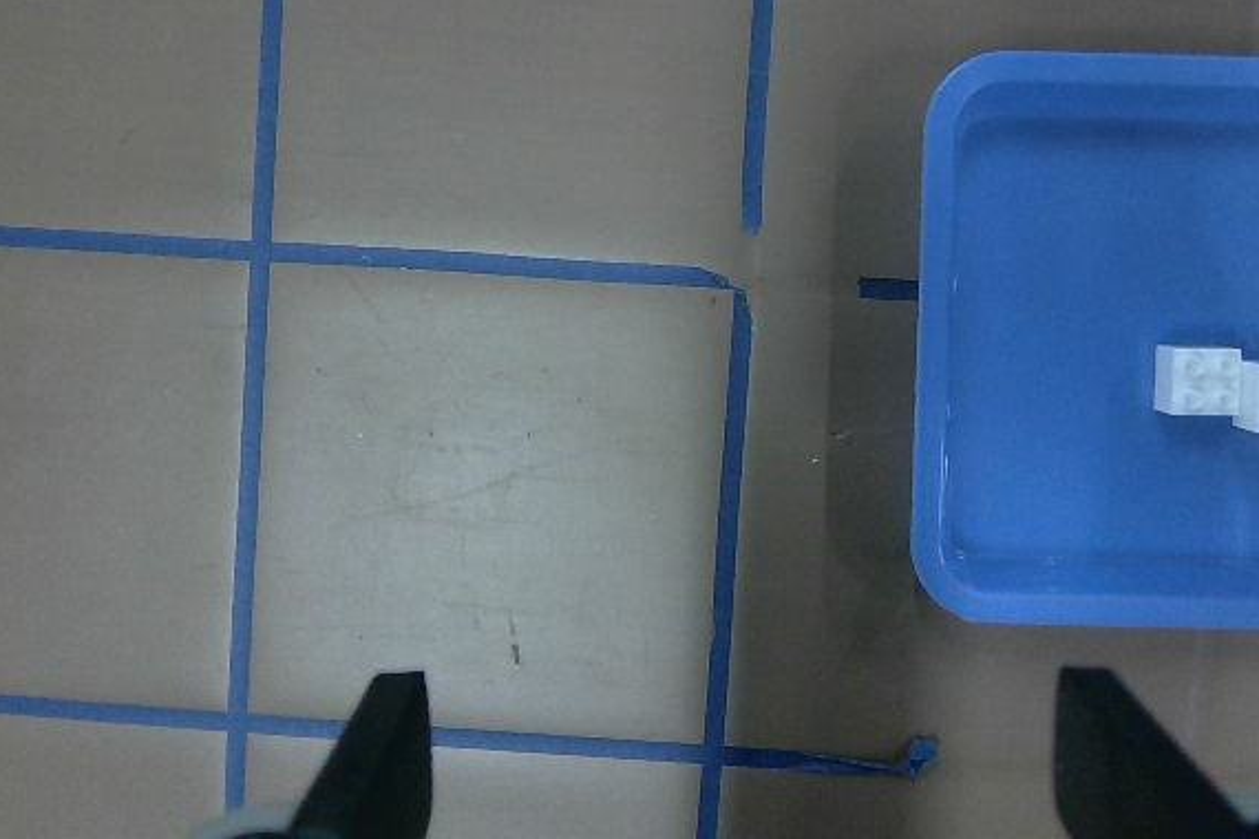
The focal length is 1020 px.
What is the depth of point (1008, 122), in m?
0.502
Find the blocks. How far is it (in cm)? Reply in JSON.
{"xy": [1229, 387], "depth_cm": 48.5}
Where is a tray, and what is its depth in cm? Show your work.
Position in the image: (1149, 608)
Edges: (1138, 625), (1150, 55)
Apparent size = sqrt((1150 - 1138)**2 + (625 - 55)**2) = 570 px
Physical size ~ 26.6 cm
Depth = focal length * physical size / apparent size = 1020 * 26.6 / 570 = 47.6 cm
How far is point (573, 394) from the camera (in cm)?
51.3
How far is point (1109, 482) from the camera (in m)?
0.508
